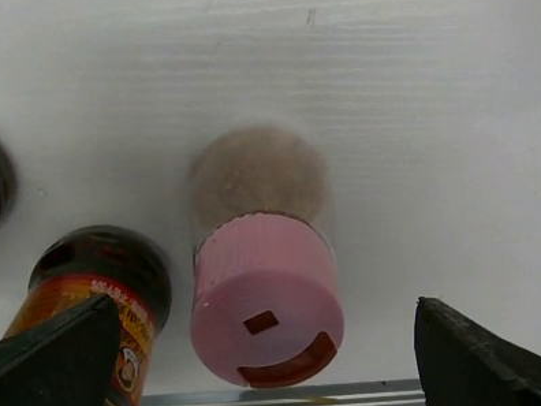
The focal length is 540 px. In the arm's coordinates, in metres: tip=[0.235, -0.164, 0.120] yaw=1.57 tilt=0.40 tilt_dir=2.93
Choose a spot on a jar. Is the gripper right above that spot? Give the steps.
Jar: pixel (268, 324)
Spot straight below the gripper: (263, 298)
Offset right in the picture ≈ 0.001 m
Offset up in the picture ≈ -0.009 m
Picture right, in the arm's axes = (cos(yaw), sin(yaw)) = (cos(1.57), sin(1.57)) = (0.001, 1.000)
Picture up, in the arm's axes = (-sin(yaw), cos(yaw)) = (-1.000, 0.001)
Move = offset right × picture right + offset up × picture up = 0.001 × (0.001, 1.000) + (-0.009) × (-1.000, 0.001) = (0.009, 0.001) m
New position = tip + move = (0.235, -0.164) + (0.009, 0.001) = (0.244, -0.163) m
Distance to move = √(0.009² + 0.001²) = 0.009 m
Lined up (within 0.02 m)? 0.009 < 0.02, so yes
